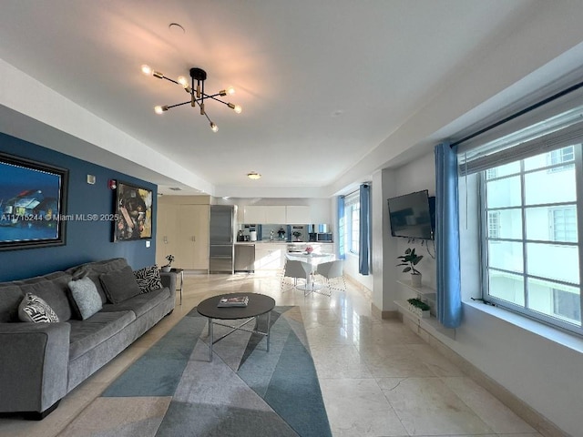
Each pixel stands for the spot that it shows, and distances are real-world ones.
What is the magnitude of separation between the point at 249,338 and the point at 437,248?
2.41m

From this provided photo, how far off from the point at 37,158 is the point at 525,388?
4936 mm

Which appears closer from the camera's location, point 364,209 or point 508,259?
point 508,259

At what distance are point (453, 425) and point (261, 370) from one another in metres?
1.57

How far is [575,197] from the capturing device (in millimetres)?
1755

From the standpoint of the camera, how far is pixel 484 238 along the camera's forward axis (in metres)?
2.62

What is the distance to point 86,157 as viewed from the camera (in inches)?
129

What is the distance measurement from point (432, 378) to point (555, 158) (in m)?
2.09

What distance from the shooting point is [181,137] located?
3.52 metres

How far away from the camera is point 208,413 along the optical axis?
1.91 meters

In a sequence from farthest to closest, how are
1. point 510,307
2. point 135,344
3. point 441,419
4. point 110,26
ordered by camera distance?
1. point 135,344
2. point 510,307
3. point 441,419
4. point 110,26

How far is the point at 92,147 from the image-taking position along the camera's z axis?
285cm

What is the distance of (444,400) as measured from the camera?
2109mm

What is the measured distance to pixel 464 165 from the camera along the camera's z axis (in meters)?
2.58

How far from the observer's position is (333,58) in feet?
6.09

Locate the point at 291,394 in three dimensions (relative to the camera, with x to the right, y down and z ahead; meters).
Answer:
(0.00, 1.46, 2.14)

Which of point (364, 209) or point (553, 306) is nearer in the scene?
point (553, 306)

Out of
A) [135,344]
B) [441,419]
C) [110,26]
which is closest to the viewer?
[110,26]

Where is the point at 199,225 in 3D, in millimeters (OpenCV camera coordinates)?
(-2577, 192, 7309)

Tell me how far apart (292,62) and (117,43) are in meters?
1.18

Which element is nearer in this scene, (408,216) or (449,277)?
(449,277)

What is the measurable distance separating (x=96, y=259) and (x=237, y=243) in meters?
3.94

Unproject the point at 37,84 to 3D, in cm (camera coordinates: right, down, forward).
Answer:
(-211, -112, 216)
